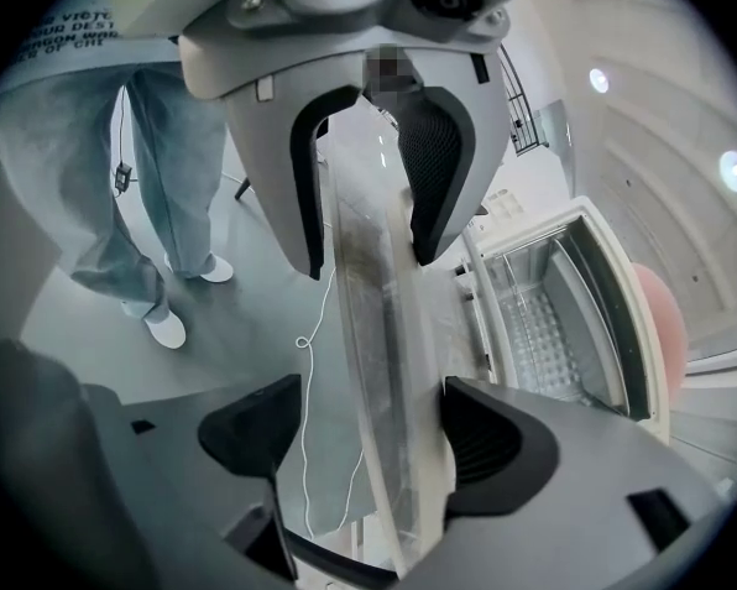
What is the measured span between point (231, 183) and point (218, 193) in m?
0.101

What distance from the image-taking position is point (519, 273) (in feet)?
1.094

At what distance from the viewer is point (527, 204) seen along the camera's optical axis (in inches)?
122.49

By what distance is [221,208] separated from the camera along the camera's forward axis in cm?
65.6

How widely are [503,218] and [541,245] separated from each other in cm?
452.2

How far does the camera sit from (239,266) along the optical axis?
0.652 meters

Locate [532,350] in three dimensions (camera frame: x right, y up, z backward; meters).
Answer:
(0.396, -0.139, -0.356)

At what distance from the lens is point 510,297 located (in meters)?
0.421

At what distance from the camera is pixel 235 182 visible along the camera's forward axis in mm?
731

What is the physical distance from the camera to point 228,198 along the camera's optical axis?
686 millimetres

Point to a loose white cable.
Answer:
(308,381)

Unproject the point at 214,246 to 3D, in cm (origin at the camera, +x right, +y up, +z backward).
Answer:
(-60.9, 18.5, -60.1)

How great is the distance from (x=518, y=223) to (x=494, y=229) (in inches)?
22.26

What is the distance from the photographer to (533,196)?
3032 mm
